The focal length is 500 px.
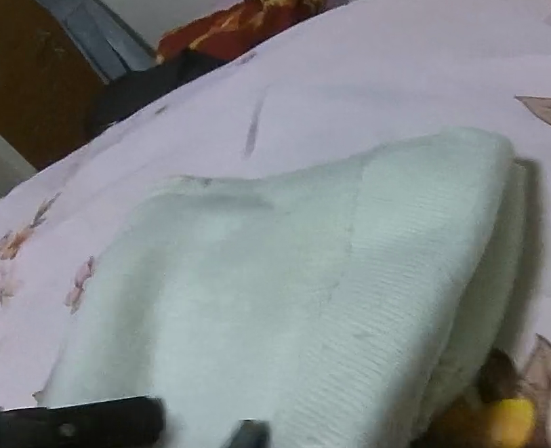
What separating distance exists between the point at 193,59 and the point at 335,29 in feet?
2.826

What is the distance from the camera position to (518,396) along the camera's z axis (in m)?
0.138

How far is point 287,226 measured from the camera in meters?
0.180

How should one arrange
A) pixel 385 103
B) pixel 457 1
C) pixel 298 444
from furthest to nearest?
pixel 457 1 > pixel 385 103 > pixel 298 444

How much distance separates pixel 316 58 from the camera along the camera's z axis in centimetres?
37.1

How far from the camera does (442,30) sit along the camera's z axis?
304mm

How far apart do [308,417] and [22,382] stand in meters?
0.283

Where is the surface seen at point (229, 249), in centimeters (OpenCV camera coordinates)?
(-1.8, 0.9, 19.3)

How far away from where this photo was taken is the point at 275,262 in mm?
172

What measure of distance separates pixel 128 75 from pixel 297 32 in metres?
0.960

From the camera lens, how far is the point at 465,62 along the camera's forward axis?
0.879ft

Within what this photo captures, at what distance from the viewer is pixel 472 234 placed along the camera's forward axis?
138mm

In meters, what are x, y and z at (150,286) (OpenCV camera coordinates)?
(-0.057, 0.027, 0.223)

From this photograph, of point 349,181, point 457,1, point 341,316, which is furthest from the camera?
point 457,1

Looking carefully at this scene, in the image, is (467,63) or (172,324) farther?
(467,63)

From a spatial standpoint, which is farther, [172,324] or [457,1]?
[457,1]

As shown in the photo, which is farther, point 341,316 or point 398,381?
point 341,316

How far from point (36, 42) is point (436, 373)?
2370 mm

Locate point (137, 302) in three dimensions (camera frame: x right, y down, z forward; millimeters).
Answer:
(-62, 34, 221)

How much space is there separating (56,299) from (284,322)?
0.276m

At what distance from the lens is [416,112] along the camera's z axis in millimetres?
259

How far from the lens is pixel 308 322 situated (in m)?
0.146

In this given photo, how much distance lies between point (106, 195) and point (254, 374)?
1.092 ft
